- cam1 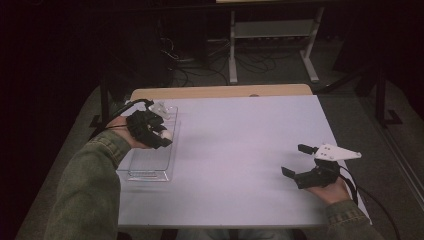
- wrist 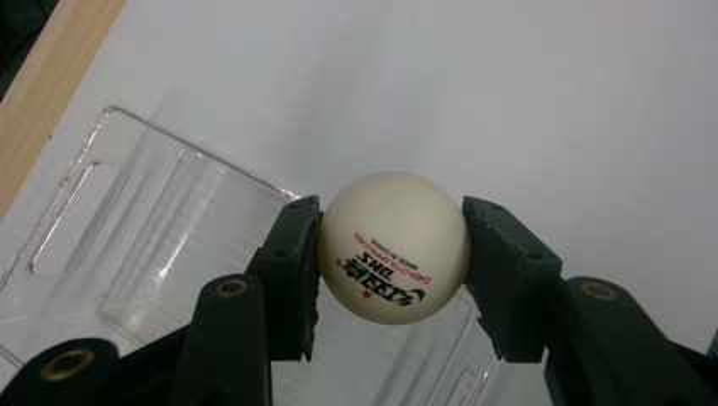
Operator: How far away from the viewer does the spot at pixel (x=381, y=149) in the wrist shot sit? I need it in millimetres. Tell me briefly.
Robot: That's 272 millimetres.
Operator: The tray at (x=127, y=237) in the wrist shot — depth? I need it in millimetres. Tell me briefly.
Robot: Roughly 298 millimetres from the viewpoint.
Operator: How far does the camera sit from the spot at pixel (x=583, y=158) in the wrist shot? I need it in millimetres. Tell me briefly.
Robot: Depth: 249 millimetres.
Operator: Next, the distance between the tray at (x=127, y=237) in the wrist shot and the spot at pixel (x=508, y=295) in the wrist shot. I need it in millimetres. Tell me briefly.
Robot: Just about 313 millimetres.
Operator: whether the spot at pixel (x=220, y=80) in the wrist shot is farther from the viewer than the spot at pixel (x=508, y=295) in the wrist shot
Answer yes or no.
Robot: yes
